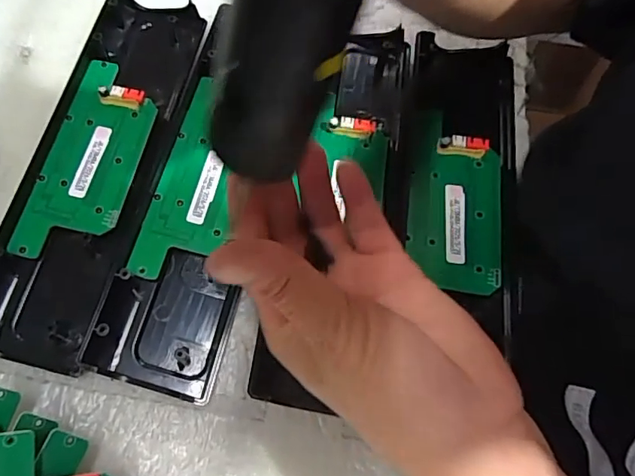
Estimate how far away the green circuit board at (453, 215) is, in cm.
28.8
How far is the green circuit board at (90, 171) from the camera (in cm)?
29.8
